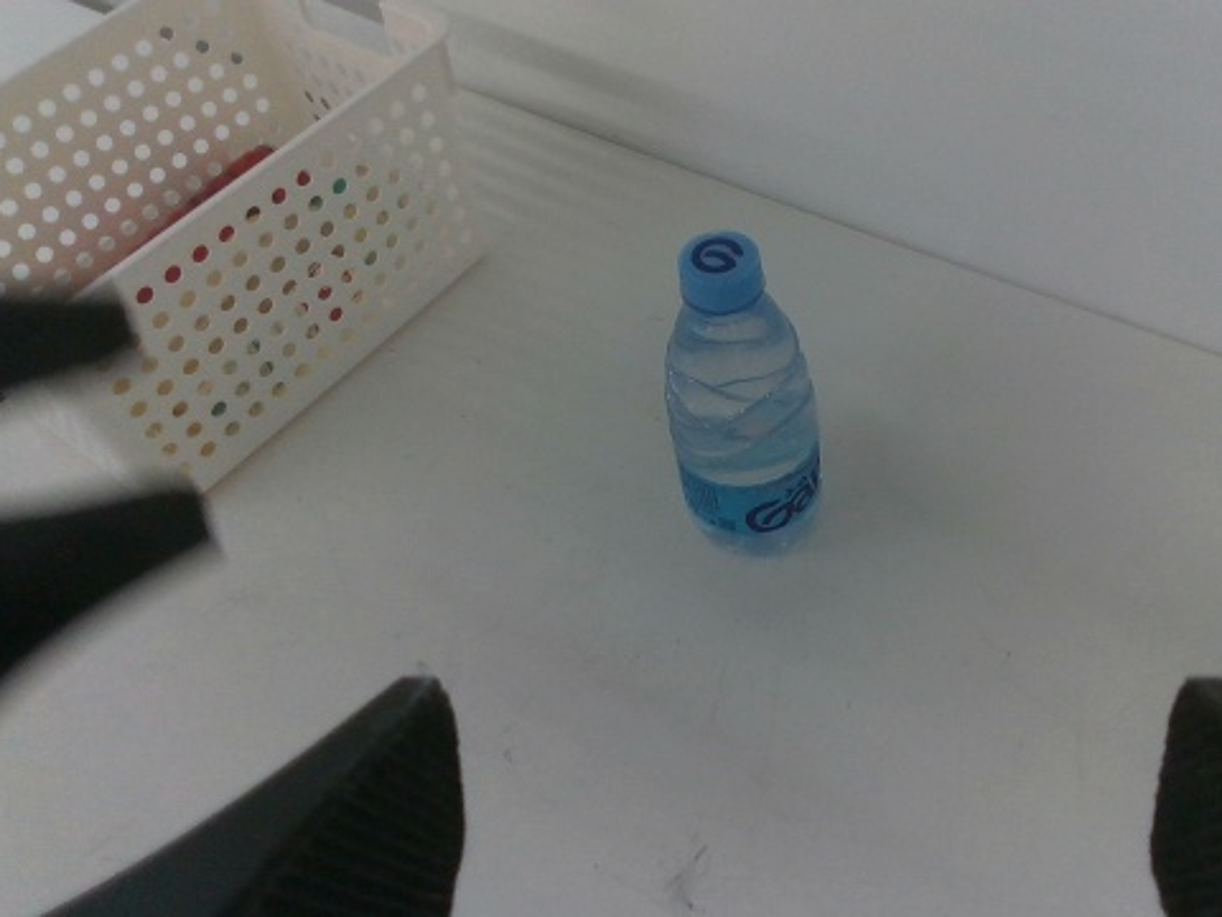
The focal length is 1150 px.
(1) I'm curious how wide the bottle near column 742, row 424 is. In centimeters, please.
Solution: 5.9
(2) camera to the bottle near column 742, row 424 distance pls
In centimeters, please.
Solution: 47.3
